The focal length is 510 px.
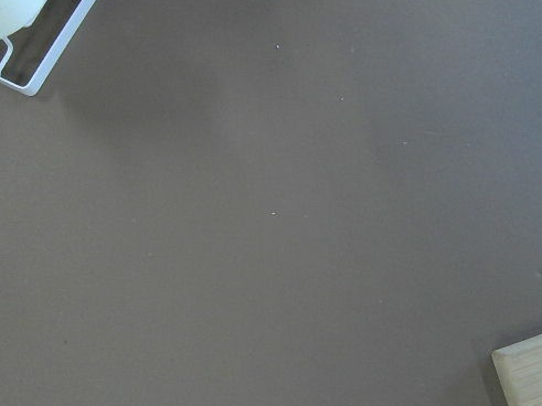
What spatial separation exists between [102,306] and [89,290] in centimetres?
1.4

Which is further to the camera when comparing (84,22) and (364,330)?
(84,22)

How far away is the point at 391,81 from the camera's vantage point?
1.319ft

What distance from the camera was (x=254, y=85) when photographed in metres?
0.396

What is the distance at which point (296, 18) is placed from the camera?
408mm

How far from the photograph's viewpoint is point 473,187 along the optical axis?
0.389 metres

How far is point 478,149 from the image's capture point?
395 mm

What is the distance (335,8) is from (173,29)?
0.129 meters

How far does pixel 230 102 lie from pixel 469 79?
19.3 centimetres

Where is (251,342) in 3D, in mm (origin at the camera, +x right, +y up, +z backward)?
(-14, -97, -360)

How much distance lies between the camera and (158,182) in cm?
37.8

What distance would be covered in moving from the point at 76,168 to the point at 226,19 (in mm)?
161

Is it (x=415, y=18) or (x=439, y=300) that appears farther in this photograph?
(x=415, y=18)

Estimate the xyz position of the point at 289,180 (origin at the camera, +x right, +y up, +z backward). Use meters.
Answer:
(0.014, 0.017, -0.383)

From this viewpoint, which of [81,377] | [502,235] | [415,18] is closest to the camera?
[81,377]

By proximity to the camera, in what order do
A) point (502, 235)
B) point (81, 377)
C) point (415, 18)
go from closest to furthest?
point (81, 377) < point (502, 235) < point (415, 18)

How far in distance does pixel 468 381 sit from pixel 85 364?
0.267 m

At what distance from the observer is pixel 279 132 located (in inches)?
15.35

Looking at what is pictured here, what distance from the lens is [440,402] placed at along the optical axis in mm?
358

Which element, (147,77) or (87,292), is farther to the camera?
(147,77)

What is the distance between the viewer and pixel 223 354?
357mm

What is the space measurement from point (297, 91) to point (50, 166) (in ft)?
0.621

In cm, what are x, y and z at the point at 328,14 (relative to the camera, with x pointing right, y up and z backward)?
(4.6, 15.1, -41.0)
